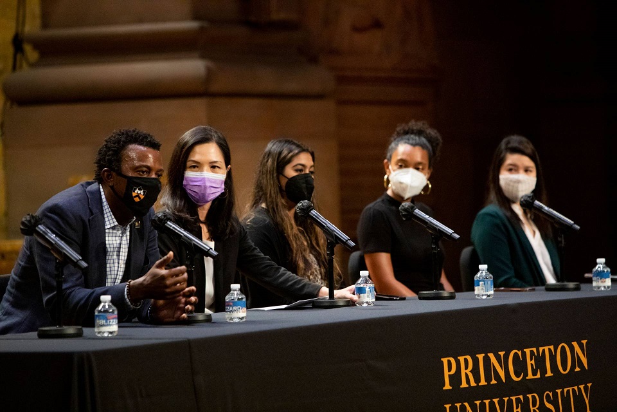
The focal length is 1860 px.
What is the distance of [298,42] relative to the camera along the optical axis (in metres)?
13.1

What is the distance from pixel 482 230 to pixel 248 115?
3.11m

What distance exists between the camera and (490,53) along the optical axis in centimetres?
1589

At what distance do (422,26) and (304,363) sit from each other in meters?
9.11

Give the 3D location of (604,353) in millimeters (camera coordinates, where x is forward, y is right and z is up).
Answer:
(7496, 1190, -590)

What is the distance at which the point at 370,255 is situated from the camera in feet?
31.6

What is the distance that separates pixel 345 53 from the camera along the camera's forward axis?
1428 centimetres

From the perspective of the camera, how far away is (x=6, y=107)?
13.1 metres

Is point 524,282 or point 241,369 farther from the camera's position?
point 524,282

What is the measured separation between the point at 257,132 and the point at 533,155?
2766mm

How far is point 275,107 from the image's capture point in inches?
508

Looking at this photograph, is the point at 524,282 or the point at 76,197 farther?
the point at 524,282

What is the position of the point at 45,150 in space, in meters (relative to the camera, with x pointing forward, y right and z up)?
(12.71, -1.79, 0.37)

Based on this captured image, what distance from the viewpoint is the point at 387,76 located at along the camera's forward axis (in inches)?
573

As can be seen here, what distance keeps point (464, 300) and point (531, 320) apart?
1.71 feet

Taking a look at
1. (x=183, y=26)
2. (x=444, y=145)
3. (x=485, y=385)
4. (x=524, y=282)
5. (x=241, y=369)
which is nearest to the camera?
(x=241, y=369)

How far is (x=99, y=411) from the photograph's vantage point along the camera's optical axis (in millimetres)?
4805

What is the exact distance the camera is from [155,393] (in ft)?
16.6

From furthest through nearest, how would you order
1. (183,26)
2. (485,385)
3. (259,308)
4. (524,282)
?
(183,26), (524,282), (259,308), (485,385)

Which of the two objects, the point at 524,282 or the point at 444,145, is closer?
the point at 524,282

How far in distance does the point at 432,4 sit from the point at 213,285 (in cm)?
803

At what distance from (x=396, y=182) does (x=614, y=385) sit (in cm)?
264

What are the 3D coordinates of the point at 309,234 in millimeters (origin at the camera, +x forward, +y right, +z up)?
(9164, 5, -137)
